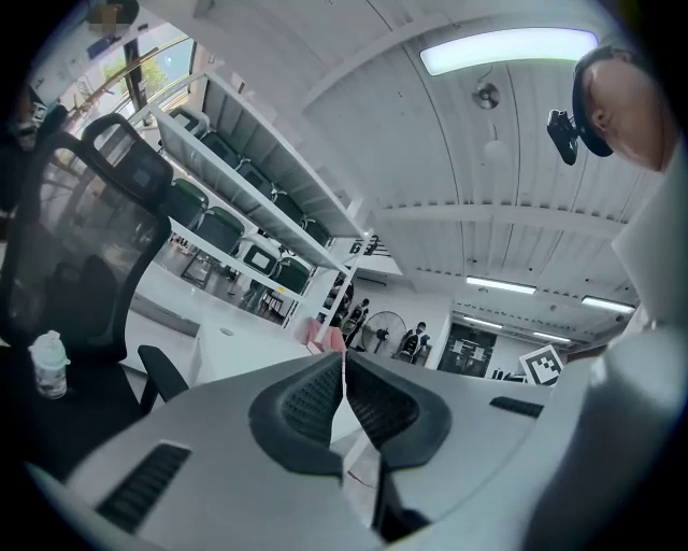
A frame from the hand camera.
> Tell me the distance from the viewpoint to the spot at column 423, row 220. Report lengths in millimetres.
That's 2360 mm.
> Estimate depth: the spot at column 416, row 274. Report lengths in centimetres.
Around 447.2 cm.
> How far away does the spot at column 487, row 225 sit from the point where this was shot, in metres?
Roughly 1.961 m from the viewpoint.
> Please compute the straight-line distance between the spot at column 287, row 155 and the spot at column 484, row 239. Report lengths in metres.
Just about 3.053 m.
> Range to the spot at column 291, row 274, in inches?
53.6 in from the camera.
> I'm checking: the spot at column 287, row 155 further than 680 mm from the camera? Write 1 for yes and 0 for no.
1
